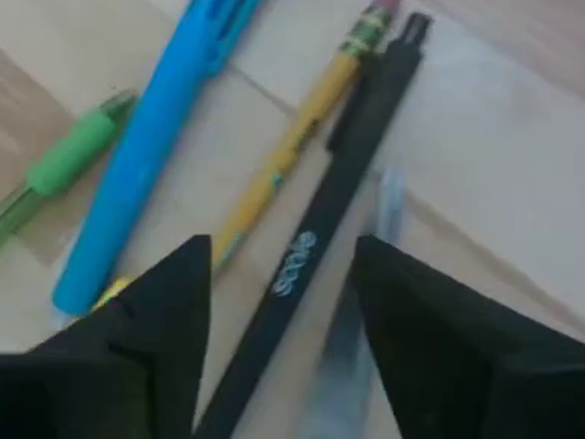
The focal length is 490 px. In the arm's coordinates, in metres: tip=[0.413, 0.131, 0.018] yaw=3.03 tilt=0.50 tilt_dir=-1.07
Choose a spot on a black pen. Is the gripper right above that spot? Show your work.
Black pen: at (309, 231)
Going straight down, the gripper lands at: (304, 242)
Error right in the image ≈ 0.002 m
Error up in the image ≈ 0.003 m
Image right, in the arm's axes = (cos(yaw), sin(yaw)) = (cos(3.03), sin(3.03)) = (-0.994, 0.111)
Image up, in the arm's axes = (-sin(yaw), cos(yaw)) = (-0.111, -0.994)
Move = error right * image right + error up * image up = 0.002 * (-0.994, 0.111) + 0.003 * (-0.111, -0.994) = (-0.002, -0.003) m
Target = tip + move = (0.413, 0.131) + (-0.002, -0.003) = (0.411, 0.128) m
Length of the move = sqrt((-0.002)^2 + (-0.003)^2) = 0.004 m
Lined up (within 0.02 m)? 0.004 < 0.02, so yes
